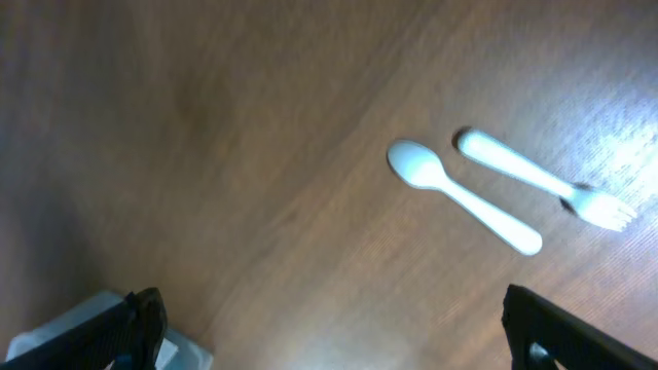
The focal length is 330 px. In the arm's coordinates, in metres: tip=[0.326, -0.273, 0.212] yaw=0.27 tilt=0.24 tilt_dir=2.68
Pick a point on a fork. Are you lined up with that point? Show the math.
Fork: at (590, 204)
Going straight down, the gripper lands at: (370, 158)
Error right in the picture ≈ 0.182 m
Error up in the picture ≈ -0.030 m
Picture right, in the arm's axes = (cos(yaw), sin(yaw)) = (cos(0.27), sin(0.27)) = (0.964, 0.267)
Picture up, in the arm's axes = (-sin(yaw), cos(yaw)) = (-0.267, 0.964)
Move = error right × picture right + error up × picture up = 0.182 × (0.964, 0.267) + (-0.030) × (-0.267, 0.964) = (0.183, 0.020) m
Target = tip + move = (0.326, -0.273) + (0.183, 0.020) = (0.509, -0.253) m
Distance to move = √(0.183² + 0.020²) = 0.184 m
Lined up (within 0.02 m)? 0.184 ≥ 0.02, so no
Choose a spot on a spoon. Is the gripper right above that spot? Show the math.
Spoon: at (414, 160)
Going straight down, the gripper lands at: (370, 158)
Error right in the picture ≈ 0.039 m
Error up in the picture ≈ 0.001 m
Picture right, in the arm's axes = (cos(yaw), sin(yaw)) = (cos(0.27), sin(0.27)) = (0.964, 0.267)
Picture up, in the arm's axes = (-sin(yaw), cos(yaw)) = (-0.267, 0.964)
Move = error right × picture right + error up × picture up = 0.039 × (0.964, 0.267) + 0.001 × (-0.267, 0.964) = (0.037, 0.011) m
Target = tip + move = (0.326, -0.273) + (0.037, 0.011) = (0.363, -0.262) m
Distance to move = √(0.037² + 0.011²) = 0.039 m
Lined up (within 0.02 m)? 0.039 ≥ 0.02, so no
